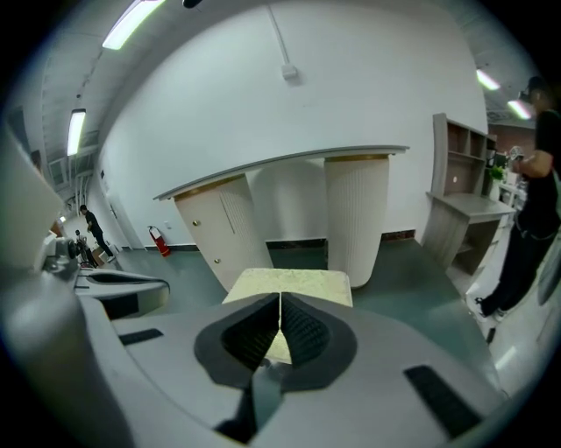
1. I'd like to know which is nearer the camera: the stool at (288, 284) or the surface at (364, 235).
the stool at (288, 284)
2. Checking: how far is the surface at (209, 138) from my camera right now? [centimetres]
84.1 cm
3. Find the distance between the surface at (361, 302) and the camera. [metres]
0.638 m
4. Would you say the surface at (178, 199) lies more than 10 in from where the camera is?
yes
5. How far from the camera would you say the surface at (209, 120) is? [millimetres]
772 mm
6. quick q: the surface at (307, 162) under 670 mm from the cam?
no
